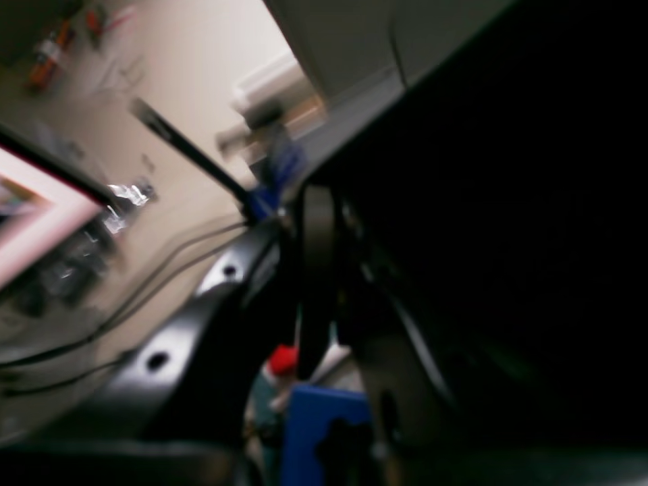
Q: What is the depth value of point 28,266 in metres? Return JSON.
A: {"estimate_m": 0.363}
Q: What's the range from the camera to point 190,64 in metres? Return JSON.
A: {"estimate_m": 0.742}
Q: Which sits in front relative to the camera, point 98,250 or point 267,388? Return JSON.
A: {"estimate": "point 267,388"}
